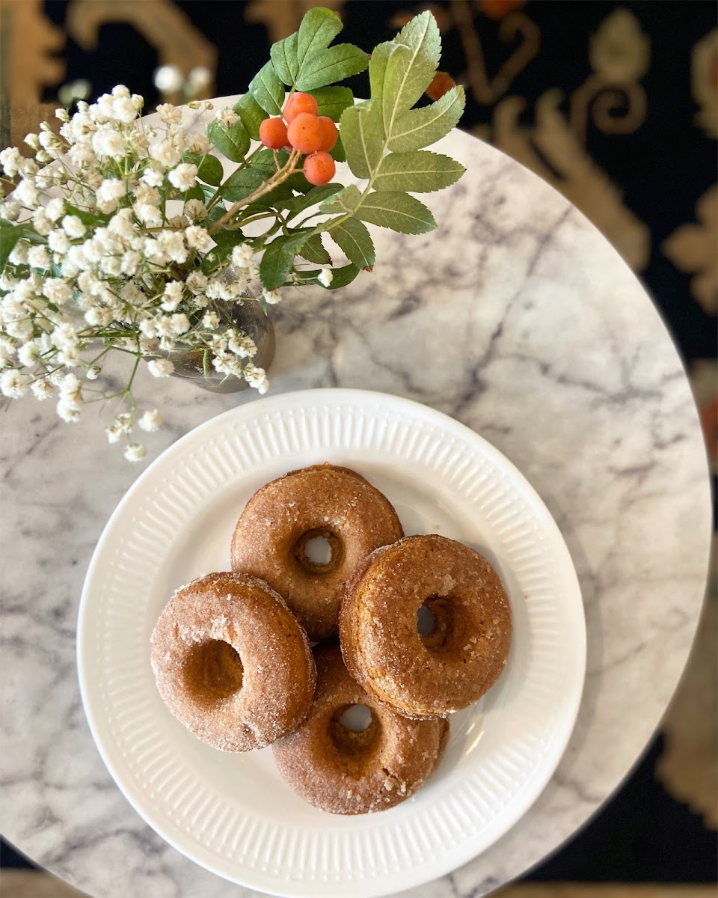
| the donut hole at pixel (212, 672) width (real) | 2.9 cm |
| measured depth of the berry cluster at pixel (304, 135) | 37.6 cm |
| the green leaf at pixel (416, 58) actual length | 3.4 cm |
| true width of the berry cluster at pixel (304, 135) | 3.0 cm |
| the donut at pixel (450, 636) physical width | 7.8 cm |
